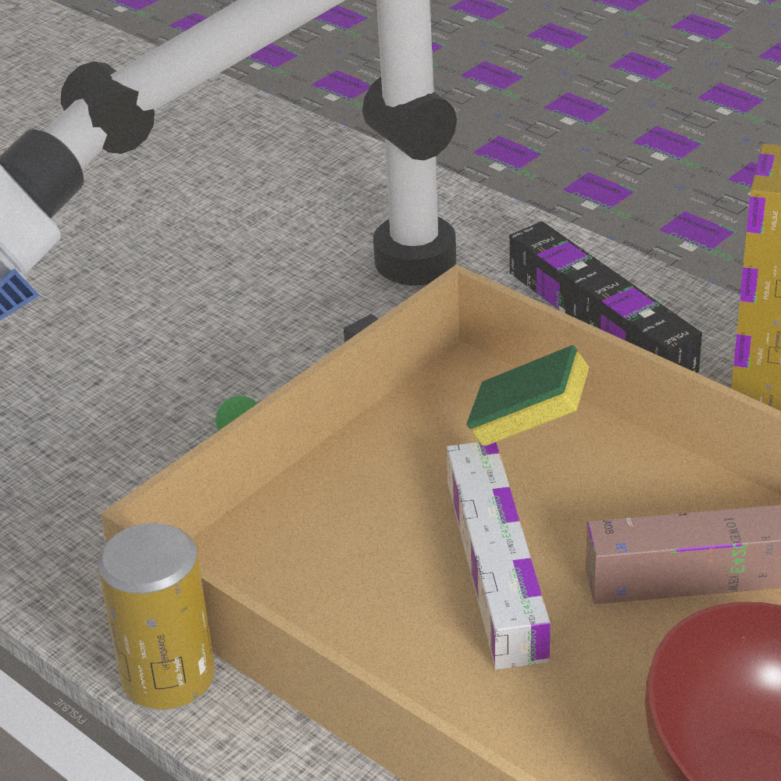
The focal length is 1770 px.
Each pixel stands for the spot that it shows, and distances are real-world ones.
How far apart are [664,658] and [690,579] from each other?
0.158 m

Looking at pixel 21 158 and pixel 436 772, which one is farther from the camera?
pixel 21 158

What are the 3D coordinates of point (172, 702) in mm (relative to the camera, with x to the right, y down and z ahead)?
(-149, 214, 1218)

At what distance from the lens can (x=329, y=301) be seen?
160.0 centimetres

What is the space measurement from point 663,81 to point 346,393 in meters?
2.119

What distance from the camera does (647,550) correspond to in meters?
1.256

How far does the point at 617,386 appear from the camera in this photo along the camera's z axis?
1.432m

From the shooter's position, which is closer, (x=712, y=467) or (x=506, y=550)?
(x=506, y=550)

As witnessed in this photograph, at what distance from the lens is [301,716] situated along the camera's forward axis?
121.7 centimetres

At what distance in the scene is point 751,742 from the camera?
1.149m

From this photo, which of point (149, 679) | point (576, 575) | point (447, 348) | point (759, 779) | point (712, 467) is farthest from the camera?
point (447, 348)

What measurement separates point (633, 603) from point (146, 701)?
0.355m

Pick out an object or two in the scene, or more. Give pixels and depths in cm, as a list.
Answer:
- sponge (528, 396): 133.1 cm

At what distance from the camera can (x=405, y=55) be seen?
1482 mm

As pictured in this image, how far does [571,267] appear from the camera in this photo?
1.549 meters

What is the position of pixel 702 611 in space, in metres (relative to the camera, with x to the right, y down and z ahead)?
(0.201, 0.143, 1.142)

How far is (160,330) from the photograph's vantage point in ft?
5.170

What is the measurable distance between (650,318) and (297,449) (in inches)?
12.57
